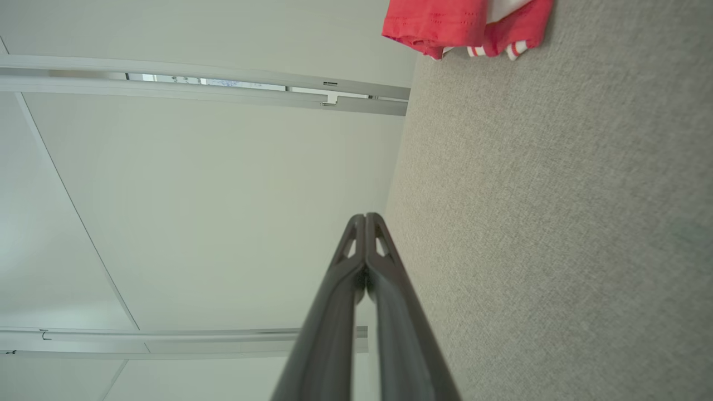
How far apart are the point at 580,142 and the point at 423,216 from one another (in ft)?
0.64

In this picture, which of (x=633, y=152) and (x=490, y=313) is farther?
(x=490, y=313)

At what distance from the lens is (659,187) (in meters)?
0.11

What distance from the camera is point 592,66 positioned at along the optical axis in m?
0.13

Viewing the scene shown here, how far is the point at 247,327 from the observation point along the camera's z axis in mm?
1176

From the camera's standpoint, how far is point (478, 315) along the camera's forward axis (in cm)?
22.0

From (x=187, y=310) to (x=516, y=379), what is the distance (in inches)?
48.77

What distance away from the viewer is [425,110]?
1.115 feet

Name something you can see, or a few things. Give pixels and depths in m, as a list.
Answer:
- garment (462, 25): 0.171 m

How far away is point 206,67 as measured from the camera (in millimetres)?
648

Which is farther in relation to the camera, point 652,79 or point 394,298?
point 652,79

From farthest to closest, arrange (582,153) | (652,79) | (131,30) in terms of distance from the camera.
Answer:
(131,30) > (582,153) > (652,79)

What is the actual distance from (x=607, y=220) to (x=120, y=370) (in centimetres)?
168.1

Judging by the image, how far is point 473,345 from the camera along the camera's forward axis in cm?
22.6

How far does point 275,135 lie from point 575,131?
716 mm

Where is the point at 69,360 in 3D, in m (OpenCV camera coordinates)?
(-1.257, 0.716, 1.128)

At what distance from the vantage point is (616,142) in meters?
0.12

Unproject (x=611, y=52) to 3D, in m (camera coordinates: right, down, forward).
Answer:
(0.123, -0.070, 0.125)
